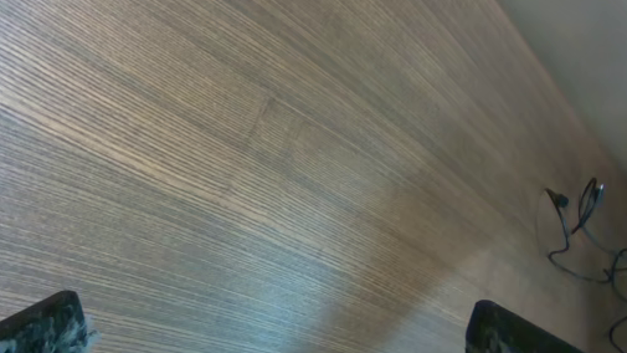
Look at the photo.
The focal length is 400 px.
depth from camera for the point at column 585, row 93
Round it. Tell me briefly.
Depth: 0.64 meters.

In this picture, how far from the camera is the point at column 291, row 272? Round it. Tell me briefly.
Its depth is about 0.33 meters.

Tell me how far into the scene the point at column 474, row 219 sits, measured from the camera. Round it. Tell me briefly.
Depth: 0.49 meters.

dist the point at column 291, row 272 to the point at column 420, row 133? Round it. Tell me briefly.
Best guess: 0.20 meters.

